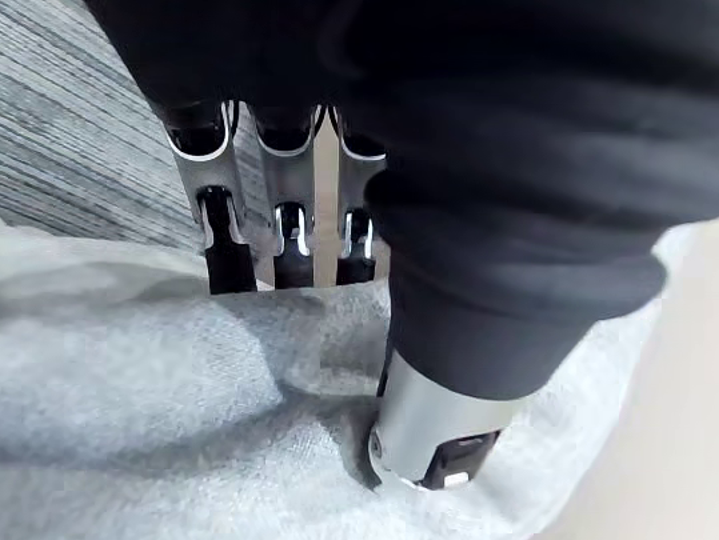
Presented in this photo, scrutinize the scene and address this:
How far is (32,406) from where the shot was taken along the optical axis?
9.4 cm

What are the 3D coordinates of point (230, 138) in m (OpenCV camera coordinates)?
(-0.036, -0.036, 0.115)

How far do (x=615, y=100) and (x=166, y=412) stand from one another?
9.5 cm

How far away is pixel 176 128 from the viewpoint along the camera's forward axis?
103mm

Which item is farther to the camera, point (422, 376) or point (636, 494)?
point (636, 494)

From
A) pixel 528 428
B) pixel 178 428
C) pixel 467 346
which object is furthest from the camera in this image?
pixel 528 428

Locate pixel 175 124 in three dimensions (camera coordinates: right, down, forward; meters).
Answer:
(-0.044, -0.035, 0.101)

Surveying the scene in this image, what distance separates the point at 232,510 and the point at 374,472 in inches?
1.24

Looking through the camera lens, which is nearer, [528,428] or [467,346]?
[467,346]

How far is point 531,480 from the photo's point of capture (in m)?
0.109

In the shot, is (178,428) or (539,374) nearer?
(539,374)

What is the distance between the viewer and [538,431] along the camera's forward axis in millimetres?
114

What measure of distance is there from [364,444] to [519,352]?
0.049 m

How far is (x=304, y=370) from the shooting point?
92 millimetres

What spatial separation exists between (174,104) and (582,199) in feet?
0.273

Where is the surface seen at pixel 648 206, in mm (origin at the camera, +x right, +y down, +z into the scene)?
(36, -8, 49)

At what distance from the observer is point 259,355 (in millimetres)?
91

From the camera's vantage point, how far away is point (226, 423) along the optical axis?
8.6 cm

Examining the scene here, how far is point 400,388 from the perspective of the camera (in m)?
0.077

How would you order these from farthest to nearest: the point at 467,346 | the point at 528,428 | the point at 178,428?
the point at 528,428, the point at 178,428, the point at 467,346

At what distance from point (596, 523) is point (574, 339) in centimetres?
14.1

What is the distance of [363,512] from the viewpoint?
92 millimetres
